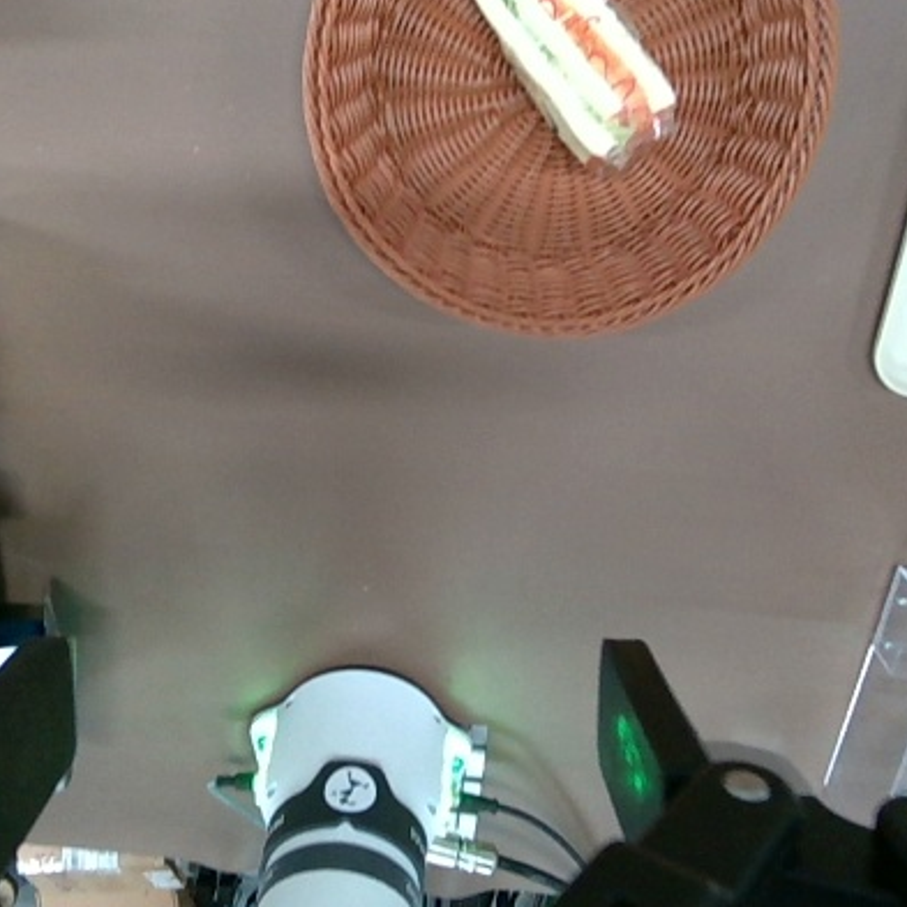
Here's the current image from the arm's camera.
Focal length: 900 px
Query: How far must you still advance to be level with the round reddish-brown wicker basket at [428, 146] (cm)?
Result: 42.0 cm.
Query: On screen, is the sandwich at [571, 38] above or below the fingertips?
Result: Above.
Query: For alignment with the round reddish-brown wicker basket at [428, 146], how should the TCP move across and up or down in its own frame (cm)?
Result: Right by 2.6 cm, then up by 12.1 cm.
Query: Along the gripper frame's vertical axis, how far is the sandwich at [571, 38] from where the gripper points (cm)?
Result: Up by 16.7 cm.
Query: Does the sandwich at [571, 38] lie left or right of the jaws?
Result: Right.
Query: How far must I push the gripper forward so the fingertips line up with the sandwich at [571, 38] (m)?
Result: 0.317 m.
